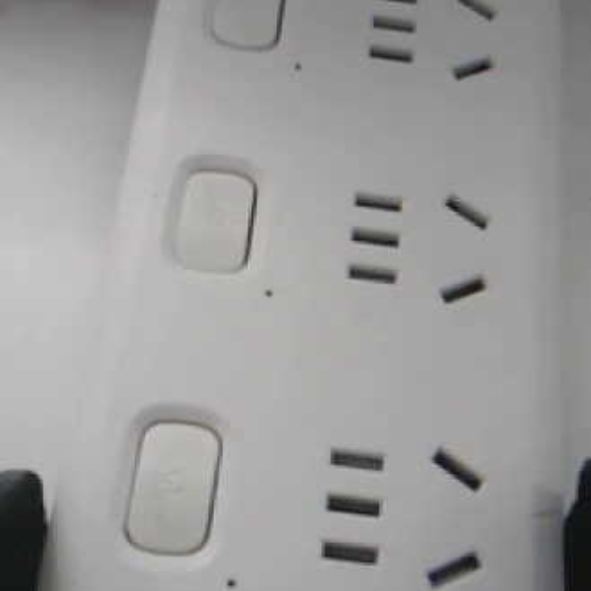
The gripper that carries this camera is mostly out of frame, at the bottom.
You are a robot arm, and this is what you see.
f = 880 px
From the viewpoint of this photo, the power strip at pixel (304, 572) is 11 centimetres away.
